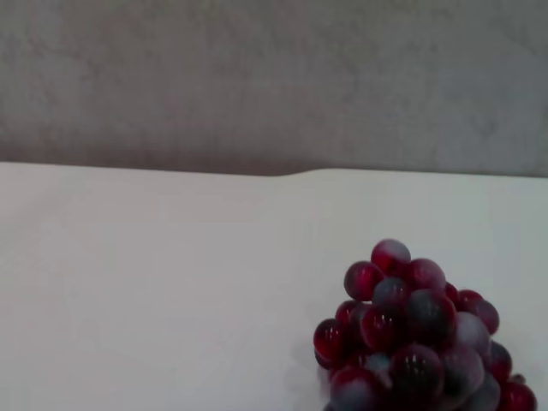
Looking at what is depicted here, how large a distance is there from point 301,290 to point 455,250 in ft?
0.361

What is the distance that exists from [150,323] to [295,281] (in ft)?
0.299

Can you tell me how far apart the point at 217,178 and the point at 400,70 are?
18.0cm

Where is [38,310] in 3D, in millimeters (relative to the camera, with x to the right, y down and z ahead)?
(-145, 62, 315)

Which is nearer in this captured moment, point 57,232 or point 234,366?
point 234,366

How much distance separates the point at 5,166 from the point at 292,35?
31.2 centimetres

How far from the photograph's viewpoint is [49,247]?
0.379 m

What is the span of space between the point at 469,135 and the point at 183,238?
0.243 meters

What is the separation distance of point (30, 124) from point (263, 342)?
37.4 cm

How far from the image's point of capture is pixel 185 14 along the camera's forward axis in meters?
0.425

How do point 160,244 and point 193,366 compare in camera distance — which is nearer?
point 193,366

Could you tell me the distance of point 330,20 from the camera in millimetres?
400

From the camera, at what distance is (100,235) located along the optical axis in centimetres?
39.0

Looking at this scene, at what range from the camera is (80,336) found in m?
0.293

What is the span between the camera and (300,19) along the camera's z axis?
405 millimetres

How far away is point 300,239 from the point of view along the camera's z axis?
370 millimetres

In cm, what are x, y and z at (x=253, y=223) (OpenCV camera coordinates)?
(-2.0, 1.3, 39.3)

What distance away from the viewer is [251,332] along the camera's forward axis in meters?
0.288

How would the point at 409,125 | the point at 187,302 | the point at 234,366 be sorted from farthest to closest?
the point at 409,125, the point at 187,302, the point at 234,366

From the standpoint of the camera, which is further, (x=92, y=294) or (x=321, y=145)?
(x=321, y=145)

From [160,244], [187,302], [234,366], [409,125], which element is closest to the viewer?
[234,366]

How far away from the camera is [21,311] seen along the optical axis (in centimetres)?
31.6

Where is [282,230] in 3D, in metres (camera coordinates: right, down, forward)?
(0.002, 0.018, 0.381)
